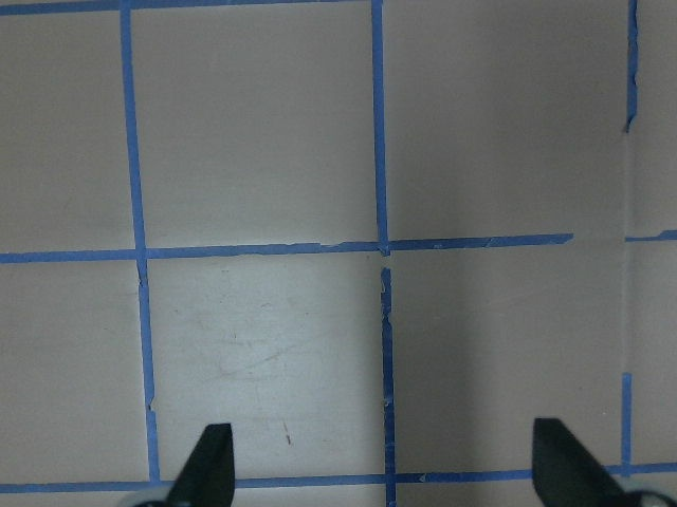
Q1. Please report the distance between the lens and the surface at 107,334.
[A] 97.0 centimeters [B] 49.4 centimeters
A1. [B] 49.4 centimeters

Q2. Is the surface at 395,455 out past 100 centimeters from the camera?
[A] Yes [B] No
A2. [B] No

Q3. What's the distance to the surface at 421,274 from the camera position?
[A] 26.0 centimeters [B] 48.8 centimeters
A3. [B] 48.8 centimeters

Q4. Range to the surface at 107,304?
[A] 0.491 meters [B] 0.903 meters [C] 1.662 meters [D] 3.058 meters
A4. [A] 0.491 meters

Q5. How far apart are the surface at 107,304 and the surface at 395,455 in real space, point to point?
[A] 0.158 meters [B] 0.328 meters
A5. [B] 0.328 meters

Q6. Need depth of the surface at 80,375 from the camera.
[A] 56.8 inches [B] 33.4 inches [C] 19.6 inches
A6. [C] 19.6 inches

